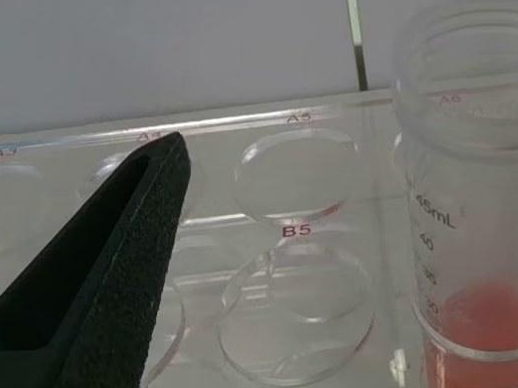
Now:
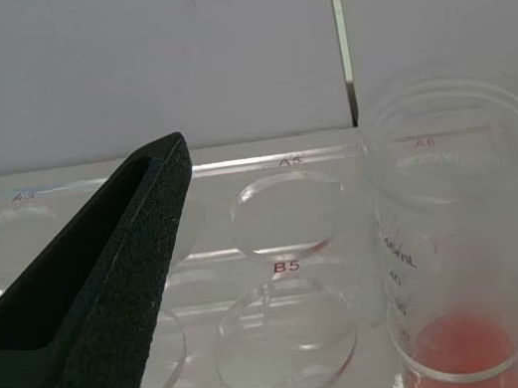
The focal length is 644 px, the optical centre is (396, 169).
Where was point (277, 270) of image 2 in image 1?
[286, 234]
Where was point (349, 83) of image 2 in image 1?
[357, 45]
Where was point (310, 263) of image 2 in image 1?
[321, 229]
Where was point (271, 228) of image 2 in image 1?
[279, 191]
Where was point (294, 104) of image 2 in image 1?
[300, 64]
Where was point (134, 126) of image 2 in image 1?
[126, 83]
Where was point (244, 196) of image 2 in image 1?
[247, 155]
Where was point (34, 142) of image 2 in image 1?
[17, 97]
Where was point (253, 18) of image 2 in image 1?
out of view
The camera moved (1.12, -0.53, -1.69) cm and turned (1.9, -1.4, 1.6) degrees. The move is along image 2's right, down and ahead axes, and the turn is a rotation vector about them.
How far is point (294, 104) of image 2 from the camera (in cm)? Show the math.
In image 1: (300, 64)
Lens distortion: small
Without the rotation = (300, 64) rotated by (-1.9, 1.4, -1.6) degrees = (314, 89)
Shift in x = 314 − 294 = 20 px
Pixels from centre = 314 − 396 = -82 px
Depth = (focal length × move right − pixels from centre × move ahead) ÷ shift = (644 × 1.12 − (-82) × (-1.69)) ÷ 20 = (721.28 − 138.58) ÷ 20 = 582.7 ÷ 20 = 29.1 cm
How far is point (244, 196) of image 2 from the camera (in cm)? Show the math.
In image 1: (247, 155)
Lens distortion: small
Without the rotation = (247, 155) rotated by (-1.9, 1.4, -1.6) degrees = (263, 180)
Shift in x = 263 − 244 = 19 px
Pixels from centre = 263 − 396 = -133 px
Depth = (focal length × move right − pixels from centre × move ahead) ÷ shift = (644 × 1.12 − (-133) × (-1.69)) ÷ 19 = (721.28 − 224.77) ÷ 19 = 496.51 ÷ 19 = 26.1 cm
